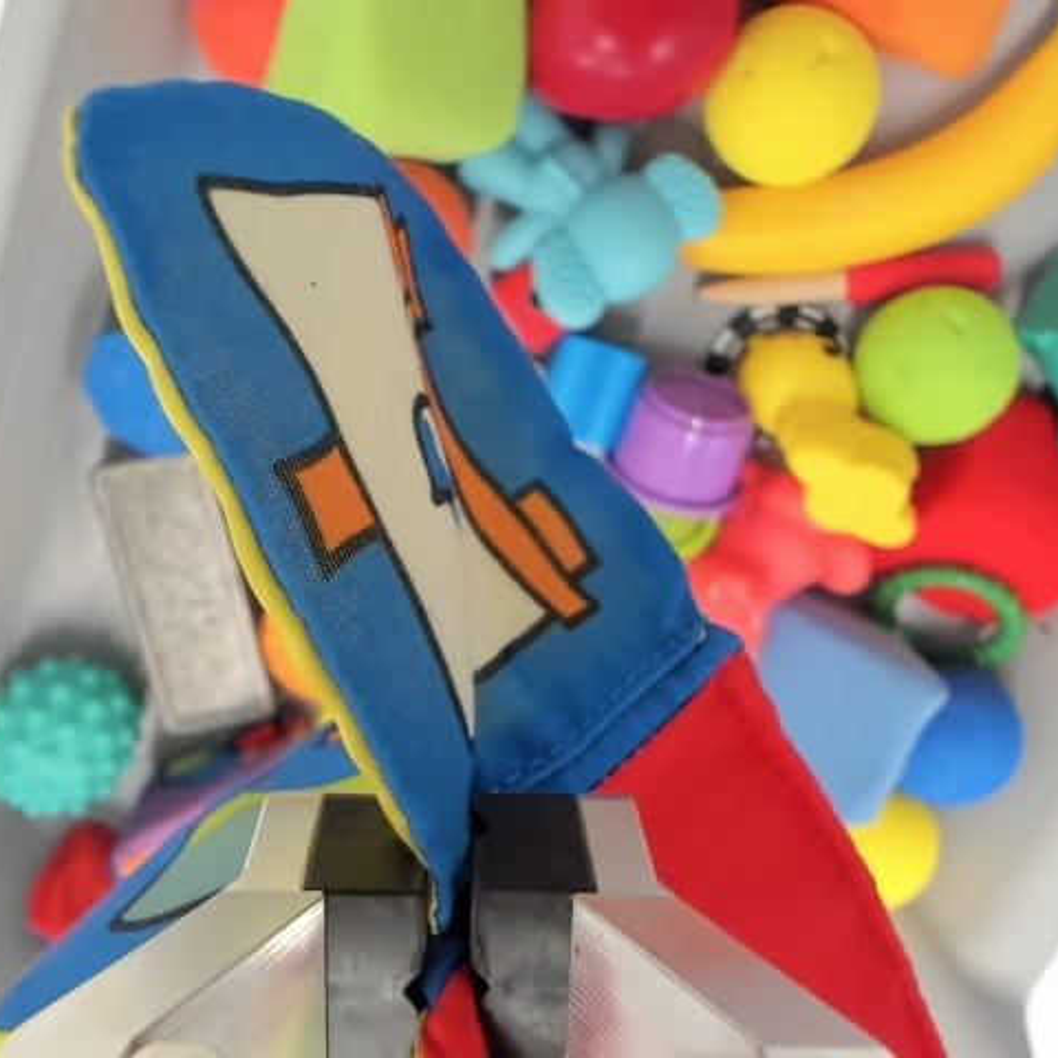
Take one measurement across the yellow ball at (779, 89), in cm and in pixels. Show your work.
True span ≈ 5.7 cm
Edge pixels: (728, 62), (866, 137)
Apparent span = sqrt((866 - 728)^2 + (137 - 62)^2) = 157 px
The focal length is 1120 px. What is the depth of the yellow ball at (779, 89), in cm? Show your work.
Depth = focal length * true span / apparent span = 1120 * 5.7 / 157 = 40.7 cm
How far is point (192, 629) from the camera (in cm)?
48.6
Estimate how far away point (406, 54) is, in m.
0.357
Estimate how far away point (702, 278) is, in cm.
46.7
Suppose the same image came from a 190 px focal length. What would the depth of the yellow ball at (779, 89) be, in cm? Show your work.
Depth = focal length * true span / apparent span = 190 * 5.7 / 157 = 6.9 cm
